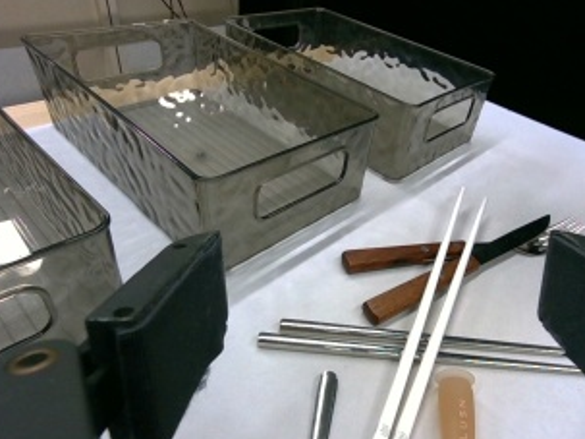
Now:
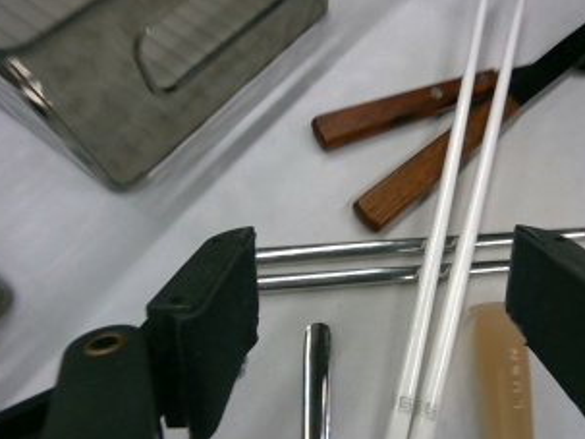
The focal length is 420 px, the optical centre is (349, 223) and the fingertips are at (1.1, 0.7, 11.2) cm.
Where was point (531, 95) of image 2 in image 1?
[489, 259]
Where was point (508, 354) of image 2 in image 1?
[459, 403]
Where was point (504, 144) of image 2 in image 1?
[470, 286]
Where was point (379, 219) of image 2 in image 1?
[379, 314]
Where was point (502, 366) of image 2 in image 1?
[454, 412]
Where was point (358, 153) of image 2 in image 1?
[369, 278]
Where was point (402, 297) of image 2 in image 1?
[389, 368]
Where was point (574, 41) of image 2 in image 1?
[519, 233]
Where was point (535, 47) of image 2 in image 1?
[494, 234]
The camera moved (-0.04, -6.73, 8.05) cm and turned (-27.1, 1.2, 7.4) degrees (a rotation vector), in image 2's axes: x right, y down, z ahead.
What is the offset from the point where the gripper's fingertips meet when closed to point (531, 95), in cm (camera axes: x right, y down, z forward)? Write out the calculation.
Match in image 1: (489, 259)
Lens distortion: small
Without the rotation = (489, 259) rotated by (27.1, -1.2, -7.4) degrees = (481, 32)
Parallax in y = 32 - 95 = -63 px
Pixels from centre = 32 - 223 = -191 px
Depth = (focal length * move down - pixels from centre * move ahead) / parallax = (420 * (-6.73) - (-191) * 8.05) / (-63) = (-2826.6 - (-1537.55)) / (-63) = -1289.05 / (-63) = 20.5 cm
Right of the camera = (x - centre x) * depth / focal length = (531 - 349) * 20.5 / 420 = 8.9 cm
Down from the camera = (y - centre y) * depth / focal length = (95 - 223) * 20.5 / 420 = -6.2 cm
From the fingertips = (right, down, depth) - fingertips = (8.9, -6.2, 20.5) - (1.1, 0.7, 11.2) = (7.8, -6.9, 9.3) cm
Between the fingers? no
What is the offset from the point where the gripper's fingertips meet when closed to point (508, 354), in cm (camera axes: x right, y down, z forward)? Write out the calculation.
Match in image 1: (459, 403)
Lens distortion: small
Without the rotation = (459, 403) rotated by (27.1, -1.2, -7.4) degrees = (450, 181)
Parallax in y = 181 - 354 = -173 px
Pixels from centre = 181 - 223 = -42 px
Depth = (focal length * move down - pixels from centre * move ahead) / parallax = (420 * (-6.73) - (-42) * 8.05) / (-173) = (-2826.6 - (-338.1)) / (-173) = -2488.5 / (-173) = 14.4 cm
Right of the camera = (x - centre x) * depth / focal length = (508 - 349) * 14.4 / 420 = 5.5 cm
Down from the camera = (y - centre y) * depth / focal length = (354 - 223) * 14.4 / 420 = 4.5 cm
From the fingertips = (right, down, depth) - fingertips = (5.5, 4.5, 14.4) - (1.1, 0.7, 11.2) = (4.4, 3.8, 3.2) cm
Between the fingers? no
